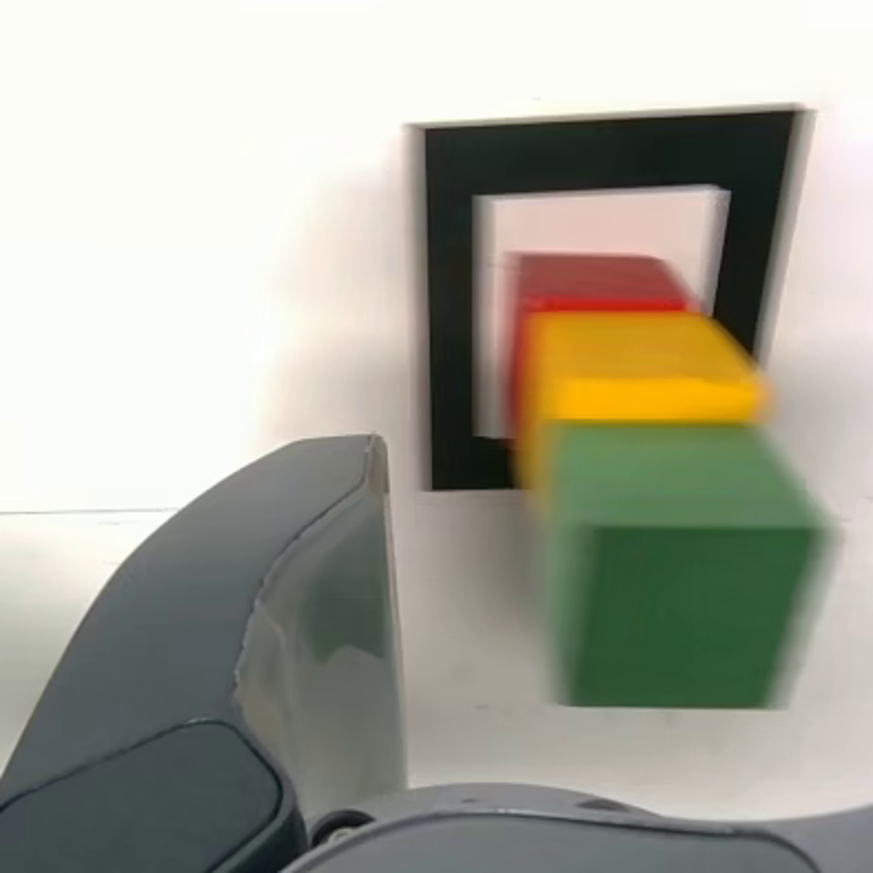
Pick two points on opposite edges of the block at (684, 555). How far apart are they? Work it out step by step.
Actual size ≈ 5.3 cm
Edges: (682, 708), (686, 426)
Apparent size = √((686 − 682)² + (708 − 426)²) = 282 px
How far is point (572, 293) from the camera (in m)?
0.204
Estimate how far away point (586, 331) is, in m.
0.189
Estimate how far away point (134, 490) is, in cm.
27.8
